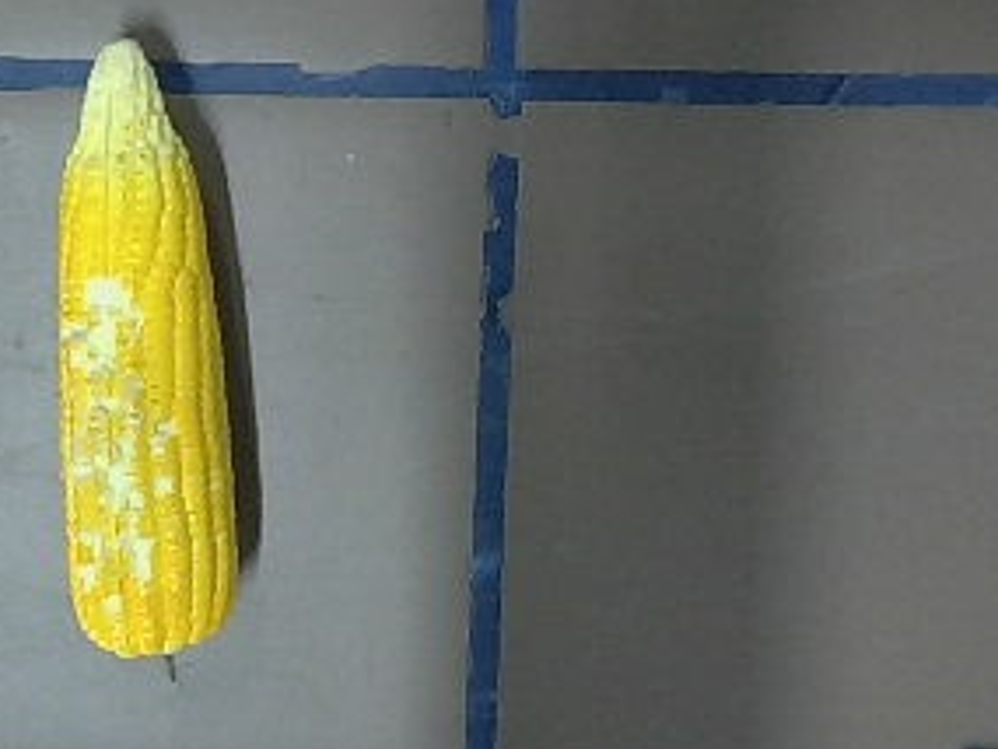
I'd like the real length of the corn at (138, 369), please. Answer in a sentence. It comes to about 182 mm.
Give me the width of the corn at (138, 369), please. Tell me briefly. About 47 mm, judging by the image.
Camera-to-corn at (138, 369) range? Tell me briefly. Looks like 472 mm.
